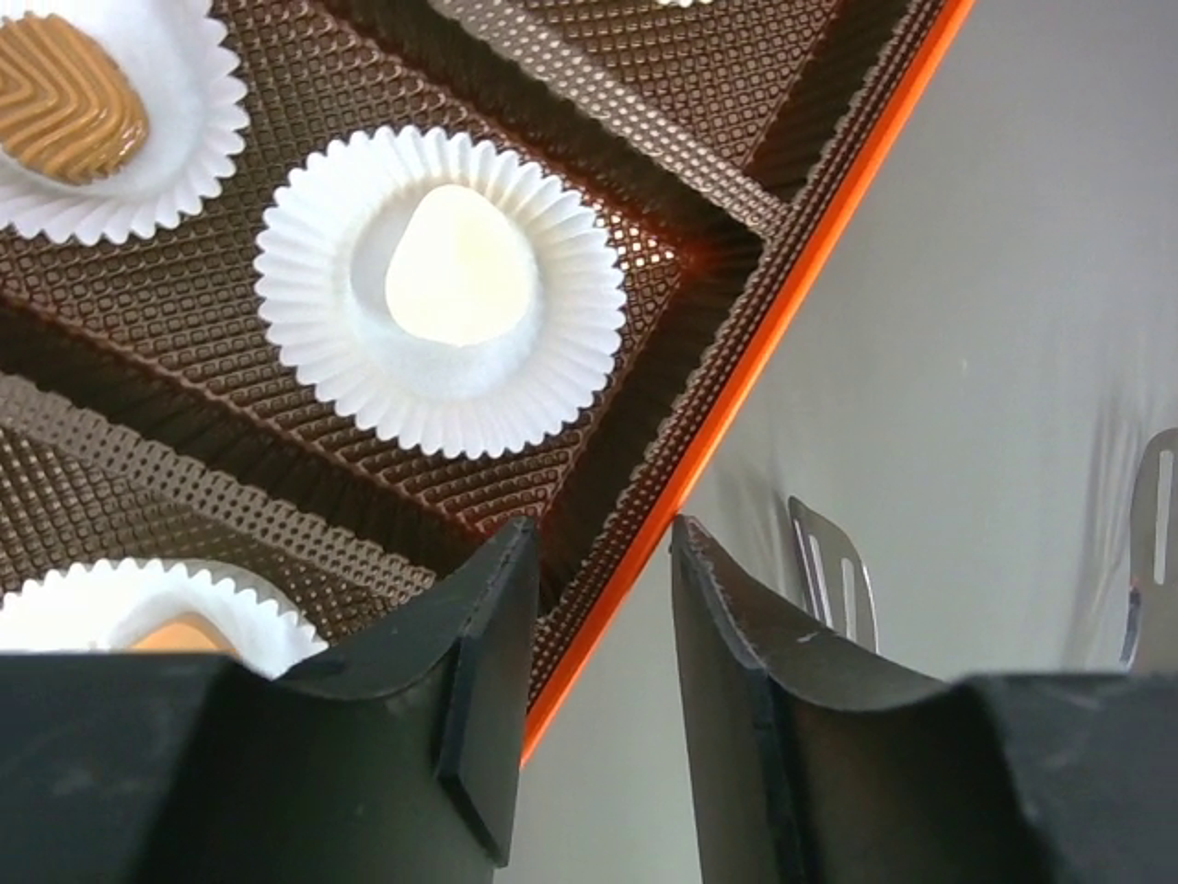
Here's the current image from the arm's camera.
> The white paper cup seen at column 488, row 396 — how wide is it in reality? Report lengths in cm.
Around 8.1 cm, I'd say.
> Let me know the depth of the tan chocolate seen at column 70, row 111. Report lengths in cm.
Looks like 13.6 cm.
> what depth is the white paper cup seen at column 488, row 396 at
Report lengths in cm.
The white paper cup seen at column 488, row 396 sits about 16.6 cm away.
